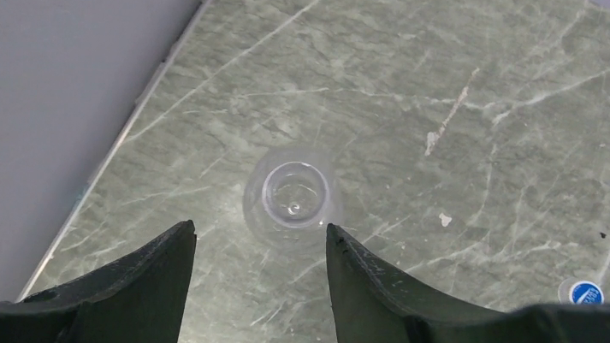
**Question:** Grasp planning: width of the bottle at x=293, y=198?
Options: 96 millimetres | 186 millimetres | 50 millimetres
**Answer:** 96 millimetres

**Question:** the depth at the bottle at x=293, y=198?
Options: 106 millimetres | 56 millimetres | 369 millimetres | 197 millimetres
**Answer:** 369 millimetres

